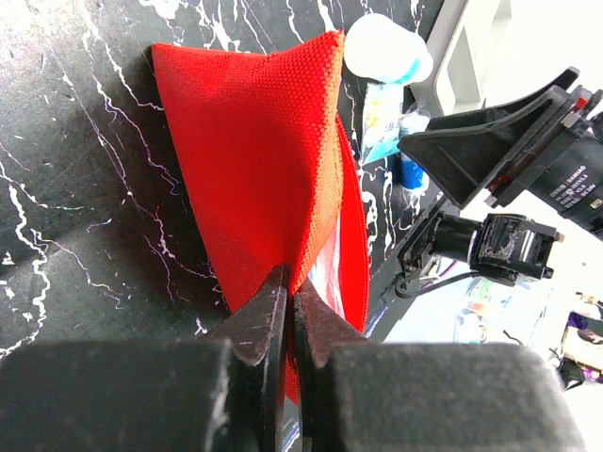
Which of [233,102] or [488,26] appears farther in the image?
[488,26]

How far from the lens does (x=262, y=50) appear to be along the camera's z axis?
0.240 meters

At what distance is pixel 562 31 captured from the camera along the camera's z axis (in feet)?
1.761

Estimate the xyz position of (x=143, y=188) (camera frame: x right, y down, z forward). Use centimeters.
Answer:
(-8.2, -2.2, 20.0)

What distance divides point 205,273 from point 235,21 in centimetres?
15.8

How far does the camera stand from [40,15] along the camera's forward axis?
0.491ft

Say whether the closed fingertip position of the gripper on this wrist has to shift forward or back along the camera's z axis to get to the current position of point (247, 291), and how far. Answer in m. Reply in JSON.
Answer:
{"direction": "forward", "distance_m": 0.020}

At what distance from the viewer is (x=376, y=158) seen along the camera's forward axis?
14.52 inches

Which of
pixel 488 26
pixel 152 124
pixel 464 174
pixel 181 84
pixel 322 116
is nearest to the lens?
pixel 322 116

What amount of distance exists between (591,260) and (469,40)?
295 mm

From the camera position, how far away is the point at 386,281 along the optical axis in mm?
473

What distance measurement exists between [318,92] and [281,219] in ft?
0.152

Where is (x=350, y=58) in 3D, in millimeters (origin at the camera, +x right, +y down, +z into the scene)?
(45, -139, 301)

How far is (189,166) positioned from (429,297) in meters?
0.543

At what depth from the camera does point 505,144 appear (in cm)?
26.4

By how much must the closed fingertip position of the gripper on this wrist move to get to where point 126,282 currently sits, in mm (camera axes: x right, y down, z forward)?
(-92, 11, 55)

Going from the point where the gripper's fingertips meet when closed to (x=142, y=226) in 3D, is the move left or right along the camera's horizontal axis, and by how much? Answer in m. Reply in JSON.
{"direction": "left", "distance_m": 0.083}

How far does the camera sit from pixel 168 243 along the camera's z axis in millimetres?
219

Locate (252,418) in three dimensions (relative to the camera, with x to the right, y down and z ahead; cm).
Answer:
(-0.6, 2.8, 5.4)

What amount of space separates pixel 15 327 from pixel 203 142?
0.123 metres

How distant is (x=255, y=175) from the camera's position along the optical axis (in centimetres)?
13.4

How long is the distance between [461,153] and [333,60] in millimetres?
227

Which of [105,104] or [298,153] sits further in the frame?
[105,104]

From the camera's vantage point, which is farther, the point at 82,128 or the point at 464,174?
the point at 464,174

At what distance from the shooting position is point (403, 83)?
0.323 metres

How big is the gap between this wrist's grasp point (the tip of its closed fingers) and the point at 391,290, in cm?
36.9

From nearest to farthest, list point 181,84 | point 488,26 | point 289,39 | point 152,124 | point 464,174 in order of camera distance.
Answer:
point 181,84 → point 152,124 → point 289,39 → point 464,174 → point 488,26
